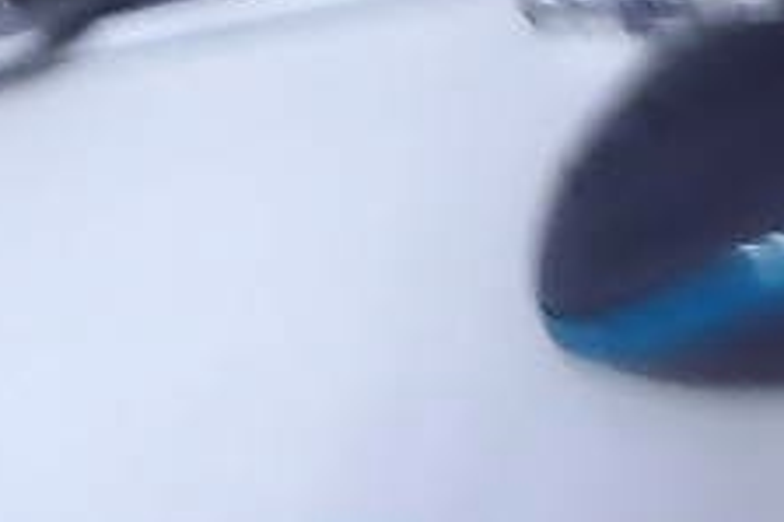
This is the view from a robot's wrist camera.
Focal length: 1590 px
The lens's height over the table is 19.3 cm.
